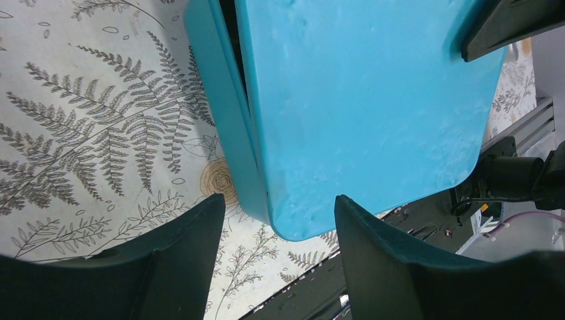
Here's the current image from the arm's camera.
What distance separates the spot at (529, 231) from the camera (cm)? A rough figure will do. 52 centimeters
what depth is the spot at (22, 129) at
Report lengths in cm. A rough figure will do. 16 centimeters
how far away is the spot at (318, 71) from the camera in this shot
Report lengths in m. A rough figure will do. 0.16 meters
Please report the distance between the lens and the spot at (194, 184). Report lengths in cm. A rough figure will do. 22 centimeters
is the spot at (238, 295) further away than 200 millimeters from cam yes
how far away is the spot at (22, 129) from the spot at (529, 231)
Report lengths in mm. 720 millimeters
